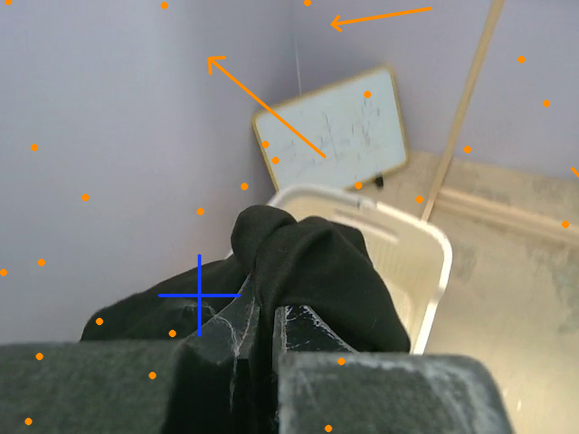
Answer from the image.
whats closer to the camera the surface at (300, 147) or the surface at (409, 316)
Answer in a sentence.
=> Pretty sure it's the surface at (409, 316).
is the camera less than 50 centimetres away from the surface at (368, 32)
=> no
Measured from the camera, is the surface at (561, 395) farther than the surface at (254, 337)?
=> yes
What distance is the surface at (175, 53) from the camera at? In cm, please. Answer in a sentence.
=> That's 43.5 centimetres.
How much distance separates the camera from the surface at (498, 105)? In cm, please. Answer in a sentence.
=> I'd estimate 66.6 centimetres.
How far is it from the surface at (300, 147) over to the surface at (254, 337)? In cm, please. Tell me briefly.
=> Somewhere around 63.8 centimetres.
